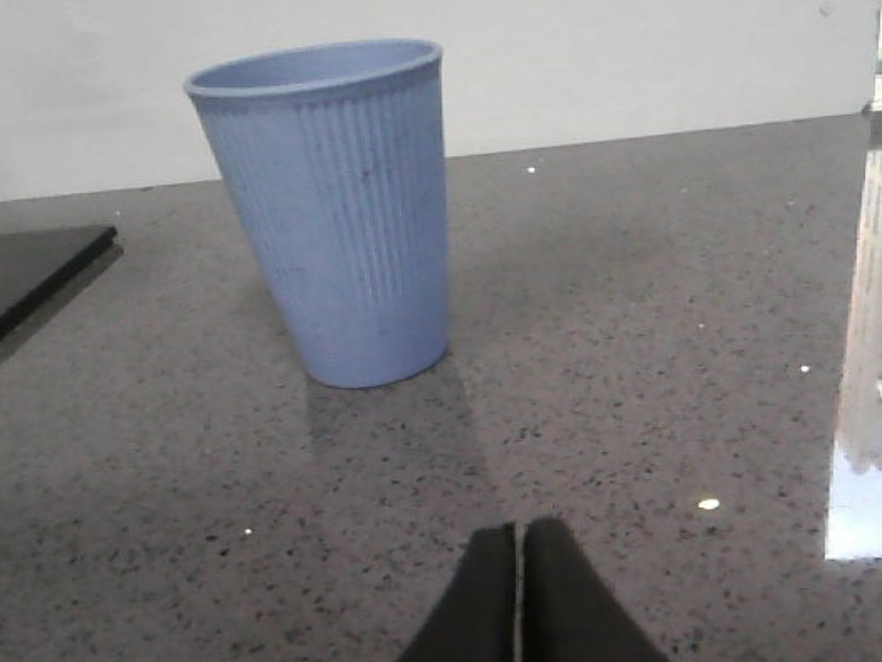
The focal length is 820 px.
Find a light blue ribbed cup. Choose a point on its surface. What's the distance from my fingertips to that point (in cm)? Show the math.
Where the fingertips would meet: at (527, 584), depth ≈ 11.7 cm
Light blue ribbed cup: at (326, 143), depth ≈ 24.0 cm
Forward = object depth − fingertip depth = 24.0 − 11.7 = 12.3 cm
Right of the fingertips ≈ -5.8 cm
Down from the fingertips ≈ -9.5 cm
Straight-line distance = √(forward² + right² + down²) = √(12.3² + (-5.8)² + (-9.5)²) = 16.6 cm
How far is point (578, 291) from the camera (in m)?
0.351
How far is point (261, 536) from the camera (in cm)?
22.7
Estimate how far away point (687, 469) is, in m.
0.235
